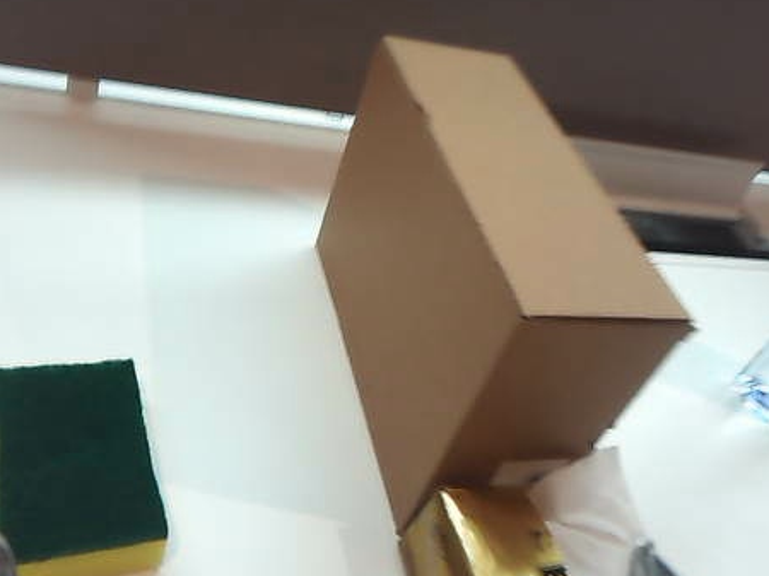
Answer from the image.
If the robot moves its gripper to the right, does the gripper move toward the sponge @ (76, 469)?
no
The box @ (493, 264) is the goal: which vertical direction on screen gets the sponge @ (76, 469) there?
up
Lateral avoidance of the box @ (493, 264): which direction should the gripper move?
left
